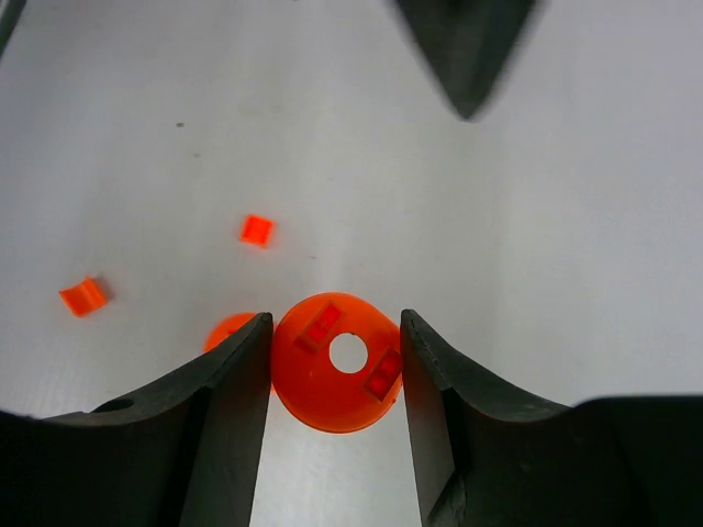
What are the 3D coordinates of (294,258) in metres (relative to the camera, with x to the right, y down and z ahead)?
(-0.036, -0.005, 0.264)

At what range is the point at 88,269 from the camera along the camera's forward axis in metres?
0.23

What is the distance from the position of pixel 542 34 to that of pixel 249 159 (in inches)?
10.77

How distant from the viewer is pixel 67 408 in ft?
0.71

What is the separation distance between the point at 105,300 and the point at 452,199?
0.22m

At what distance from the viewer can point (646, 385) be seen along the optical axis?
30.8 cm

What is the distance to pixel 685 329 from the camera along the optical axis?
32.9 cm

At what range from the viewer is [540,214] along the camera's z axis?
1.045 feet

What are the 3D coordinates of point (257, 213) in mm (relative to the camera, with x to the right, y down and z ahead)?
(-59, -32, 264)

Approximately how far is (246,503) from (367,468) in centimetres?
15.6

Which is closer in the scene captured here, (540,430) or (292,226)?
(540,430)

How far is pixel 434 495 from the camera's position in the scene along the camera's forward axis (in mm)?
87

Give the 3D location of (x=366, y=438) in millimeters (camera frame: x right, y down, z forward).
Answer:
(7, 100, 251)

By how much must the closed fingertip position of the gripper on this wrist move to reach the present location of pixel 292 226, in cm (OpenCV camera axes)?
(-3.3, -4.4, 11.9)

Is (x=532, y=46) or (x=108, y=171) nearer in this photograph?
(x=108, y=171)

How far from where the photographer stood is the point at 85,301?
0.23m

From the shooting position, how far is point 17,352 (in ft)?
0.71

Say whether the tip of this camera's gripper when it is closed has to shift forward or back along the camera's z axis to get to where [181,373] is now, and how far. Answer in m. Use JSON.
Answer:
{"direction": "back", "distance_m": 0.057}

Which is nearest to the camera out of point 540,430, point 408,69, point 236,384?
point 540,430

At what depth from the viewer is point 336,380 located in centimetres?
13.3

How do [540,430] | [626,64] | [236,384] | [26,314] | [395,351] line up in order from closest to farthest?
[540,430]
[236,384]
[395,351]
[26,314]
[626,64]

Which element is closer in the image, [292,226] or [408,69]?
[292,226]

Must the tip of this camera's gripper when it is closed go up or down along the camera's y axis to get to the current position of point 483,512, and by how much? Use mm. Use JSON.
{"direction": "down", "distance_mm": 17}

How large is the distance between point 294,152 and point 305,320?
0.561ft

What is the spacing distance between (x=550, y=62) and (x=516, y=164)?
108 millimetres

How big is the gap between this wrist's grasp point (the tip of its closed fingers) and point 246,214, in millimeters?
138
